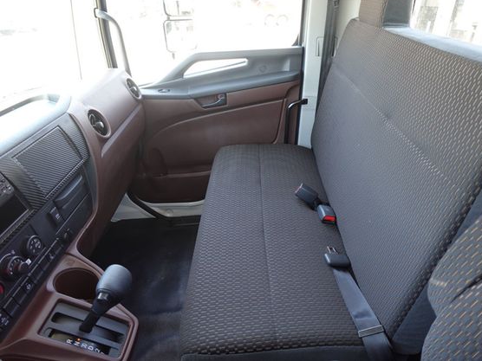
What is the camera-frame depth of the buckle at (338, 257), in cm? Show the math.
Opposite edges: (325, 252), (349, 267)
Physical size parallel to the image plane ≈ 8.4 cm
Size in the image = √((349 − 325)² + (267 − 252)²) = 28 px
Focal length ≈ 310 px
Distance = focal length × physical size / size in the image = 310 × 8.4 / 28 = 93.0 cm
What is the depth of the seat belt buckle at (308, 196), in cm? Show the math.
Opposite edges: (297, 187), (319, 205)
Physical size parallel to the image plane ≈ 10.5 cm
Size in the image = √((319 − 297)² + (205 − 187)²) = 28 px
Distance = focal length × physical size / size in the image = 310 × 10.5 / 28 = 116.2 cm
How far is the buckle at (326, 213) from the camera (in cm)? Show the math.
Opposite edges: (326, 204), (326, 223)
Physical size parallel to the image plane ≈ 6.6 cm
Size in the image = 223 − 204 = 19 px
Distance = focal length × physical size / size in the image = 310 × 6.6 / 19 = 107.7 cm
